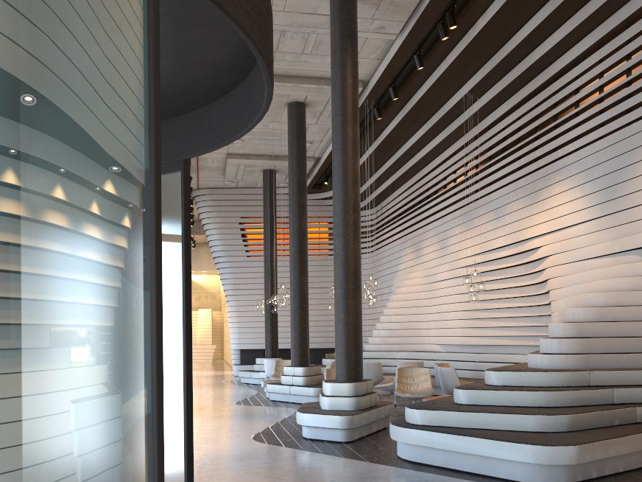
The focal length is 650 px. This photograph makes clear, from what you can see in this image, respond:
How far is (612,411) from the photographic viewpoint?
247 inches

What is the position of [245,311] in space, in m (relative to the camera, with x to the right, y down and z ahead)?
(-2.50, 2.32, 21.40)

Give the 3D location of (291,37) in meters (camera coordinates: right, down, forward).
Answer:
(-0.48, -3.25, 10.99)

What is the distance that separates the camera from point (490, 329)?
12795mm

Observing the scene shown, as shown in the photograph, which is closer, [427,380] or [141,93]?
[141,93]

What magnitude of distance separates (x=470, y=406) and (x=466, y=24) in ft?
19.9

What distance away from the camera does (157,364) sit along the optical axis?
5.99 feet

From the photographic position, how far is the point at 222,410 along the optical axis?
37.4ft

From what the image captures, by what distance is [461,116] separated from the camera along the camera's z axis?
13.0 meters

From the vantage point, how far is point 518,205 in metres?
11.2

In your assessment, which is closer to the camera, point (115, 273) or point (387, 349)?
point (115, 273)

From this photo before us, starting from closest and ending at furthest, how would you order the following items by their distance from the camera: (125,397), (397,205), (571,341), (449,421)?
(125,397)
(449,421)
(571,341)
(397,205)

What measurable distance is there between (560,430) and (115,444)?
5.24 metres

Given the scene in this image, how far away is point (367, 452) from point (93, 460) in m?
5.84

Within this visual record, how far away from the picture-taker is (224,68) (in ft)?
11.5

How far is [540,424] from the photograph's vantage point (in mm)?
5956

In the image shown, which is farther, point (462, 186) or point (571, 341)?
point (462, 186)

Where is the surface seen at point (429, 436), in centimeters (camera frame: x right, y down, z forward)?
(108, 193, 623)

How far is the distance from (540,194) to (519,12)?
2727 mm

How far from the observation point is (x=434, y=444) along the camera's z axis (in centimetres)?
618

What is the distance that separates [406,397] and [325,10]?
5922mm

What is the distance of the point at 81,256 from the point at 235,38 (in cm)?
177

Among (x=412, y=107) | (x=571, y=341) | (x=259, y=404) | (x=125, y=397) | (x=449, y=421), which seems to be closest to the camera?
(x=125, y=397)
